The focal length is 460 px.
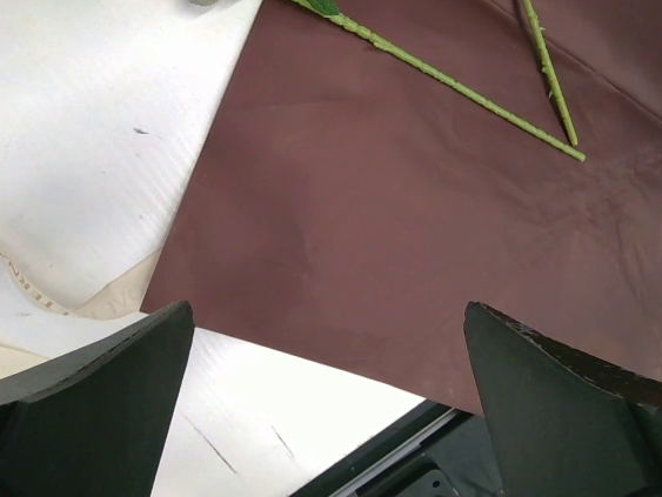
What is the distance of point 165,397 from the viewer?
0.12 meters

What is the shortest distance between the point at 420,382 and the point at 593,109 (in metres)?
0.24

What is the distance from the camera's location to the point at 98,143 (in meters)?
0.26

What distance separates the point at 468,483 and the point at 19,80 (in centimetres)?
41.8

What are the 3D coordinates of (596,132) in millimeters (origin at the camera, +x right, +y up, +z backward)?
(202, 88, -349)

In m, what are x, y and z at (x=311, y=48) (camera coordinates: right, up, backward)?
(-0.012, 0.121, -0.282)

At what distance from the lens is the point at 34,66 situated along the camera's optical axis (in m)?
0.25

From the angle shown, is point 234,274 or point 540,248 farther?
point 540,248

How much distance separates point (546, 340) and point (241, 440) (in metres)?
0.27

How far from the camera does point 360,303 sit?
32.6 cm

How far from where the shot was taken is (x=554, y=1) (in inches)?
12.45

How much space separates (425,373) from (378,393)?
4.0cm

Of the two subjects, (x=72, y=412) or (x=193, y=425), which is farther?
(x=193, y=425)

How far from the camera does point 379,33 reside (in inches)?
11.47

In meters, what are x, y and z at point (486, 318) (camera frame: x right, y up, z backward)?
(0.044, -0.020, -0.129)

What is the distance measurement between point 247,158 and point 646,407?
0.830ft

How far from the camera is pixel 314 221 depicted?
1.000 ft

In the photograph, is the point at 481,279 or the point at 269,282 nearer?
the point at 269,282

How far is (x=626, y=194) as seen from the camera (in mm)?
369

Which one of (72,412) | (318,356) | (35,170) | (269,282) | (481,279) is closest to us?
(72,412)

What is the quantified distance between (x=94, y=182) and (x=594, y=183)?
35.4 centimetres

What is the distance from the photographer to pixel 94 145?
261mm

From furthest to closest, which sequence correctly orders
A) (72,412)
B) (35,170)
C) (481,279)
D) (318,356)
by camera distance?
(481,279) > (318,356) > (35,170) > (72,412)
